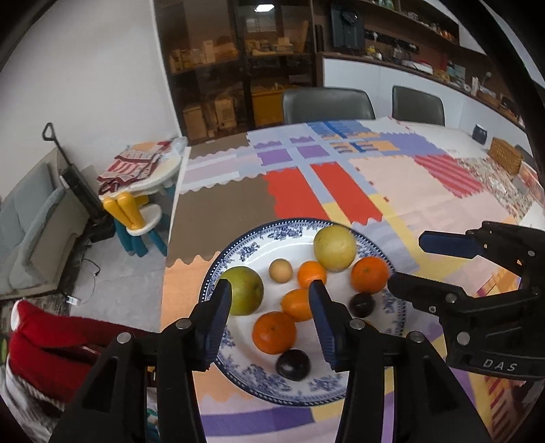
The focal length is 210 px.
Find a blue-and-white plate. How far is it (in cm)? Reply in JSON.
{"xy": [288, 239], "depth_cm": 26.0}
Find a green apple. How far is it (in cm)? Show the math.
Location: (247, 283)
Opposite edges: (237, 266), (250, 314)
Span in the image = sqrt((250 - 237)^2 + (314 - 266)^2) = 50 px
True span ≈ 4.6 cm
Distance from the camera = focal length * true span / span in the image = 210 * 4.6 / 50 = 19.3 cm
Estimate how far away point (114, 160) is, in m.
1.073
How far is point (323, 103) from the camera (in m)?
0.596
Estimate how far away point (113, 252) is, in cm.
127.8
